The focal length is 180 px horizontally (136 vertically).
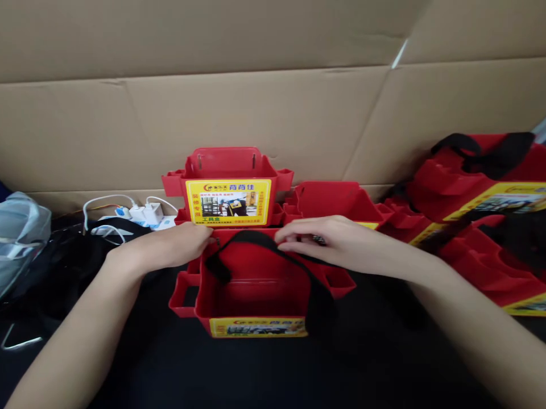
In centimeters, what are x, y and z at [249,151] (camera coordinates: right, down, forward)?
(-4.5, -13.5, 34.4)

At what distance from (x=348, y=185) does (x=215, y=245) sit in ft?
1.13

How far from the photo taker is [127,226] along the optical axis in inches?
14.89

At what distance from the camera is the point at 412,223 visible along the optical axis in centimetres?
42.6

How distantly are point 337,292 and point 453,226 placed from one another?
13.36 inches

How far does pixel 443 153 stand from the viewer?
39.1 centimetres

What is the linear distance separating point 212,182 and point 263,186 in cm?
7.6

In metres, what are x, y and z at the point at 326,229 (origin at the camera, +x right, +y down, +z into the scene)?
(0.048, 0.031, 0.192)

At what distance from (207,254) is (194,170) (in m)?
0.21

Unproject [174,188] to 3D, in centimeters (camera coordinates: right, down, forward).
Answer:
(-14.9, -3.3, 25.0)

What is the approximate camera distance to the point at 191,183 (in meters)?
0.24

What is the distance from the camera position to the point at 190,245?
0.587ft

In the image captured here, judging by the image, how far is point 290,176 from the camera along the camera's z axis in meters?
0.32

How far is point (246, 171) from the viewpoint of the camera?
0.36m

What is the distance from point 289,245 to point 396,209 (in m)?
0.34

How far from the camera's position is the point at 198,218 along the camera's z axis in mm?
279

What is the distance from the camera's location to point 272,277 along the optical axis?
322 millimetres
